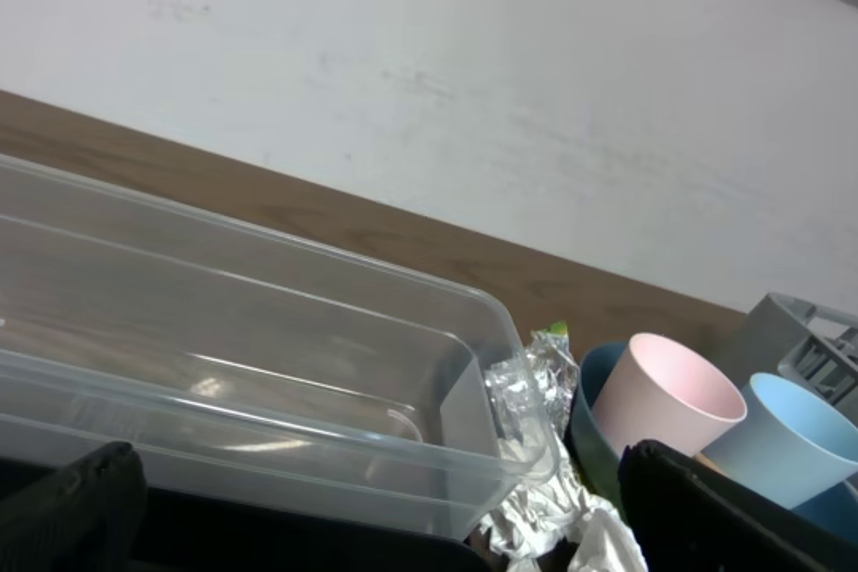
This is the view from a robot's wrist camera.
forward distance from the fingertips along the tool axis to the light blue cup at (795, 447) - 0.166 meters
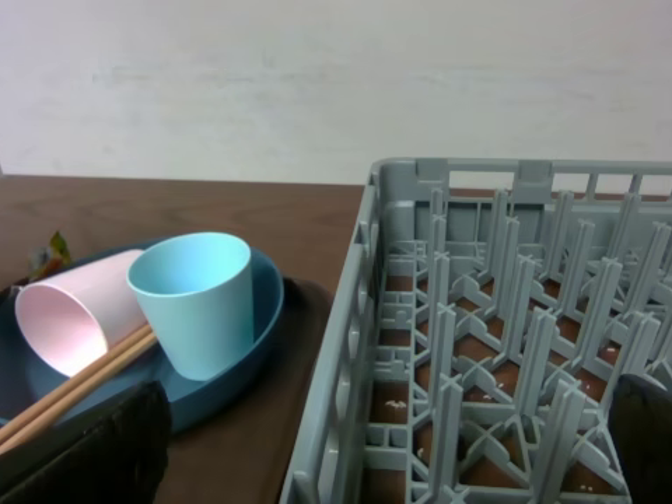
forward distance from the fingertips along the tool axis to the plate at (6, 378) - 0.152 meters
